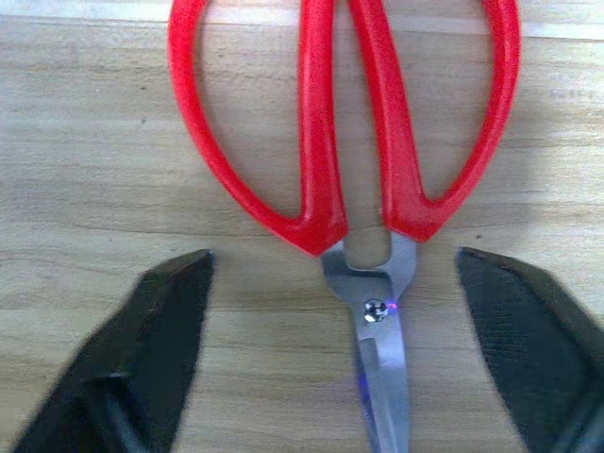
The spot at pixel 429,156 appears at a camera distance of 0.099 m.
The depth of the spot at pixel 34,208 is 0.098 m.
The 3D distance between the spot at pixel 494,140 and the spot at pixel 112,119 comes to 0.101 m.
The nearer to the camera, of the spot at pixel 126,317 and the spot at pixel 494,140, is the spot at pixel 126,317.
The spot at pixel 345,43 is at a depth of 0.096 m.
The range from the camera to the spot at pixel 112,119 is 0.096 m.
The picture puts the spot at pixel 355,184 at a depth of 0.099 m.
